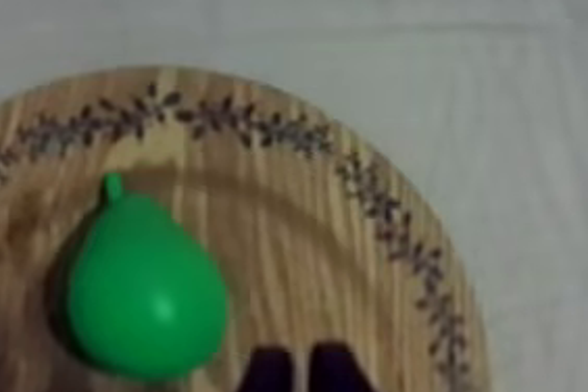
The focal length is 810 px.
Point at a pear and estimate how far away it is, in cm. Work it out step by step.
Pixel: (140, 297)
Endpoints: (71, 254), (225, 324)
Size in the image = sqrt((225 - 71)^2 + (324 - 254)^2) = 169 px
True size: about 7.3 cm
Distance from the camera = focal length * true size / size in the image = 810 * 7.3 / 169 = 35.0 cm
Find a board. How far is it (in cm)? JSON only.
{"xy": [303, 201], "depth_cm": 40.4}
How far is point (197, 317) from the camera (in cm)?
33.5
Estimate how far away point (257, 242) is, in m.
0.397
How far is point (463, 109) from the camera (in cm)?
46.2
